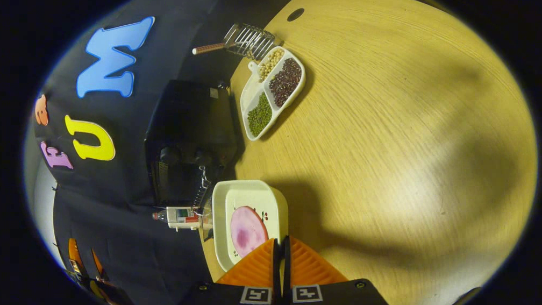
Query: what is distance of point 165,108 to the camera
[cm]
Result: 29.0
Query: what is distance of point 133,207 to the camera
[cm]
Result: 70.4
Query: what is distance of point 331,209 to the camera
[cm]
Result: 15.2
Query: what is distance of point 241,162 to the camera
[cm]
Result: 34.9
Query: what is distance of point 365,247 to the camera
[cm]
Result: 11.1
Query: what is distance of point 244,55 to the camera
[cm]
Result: 29.6
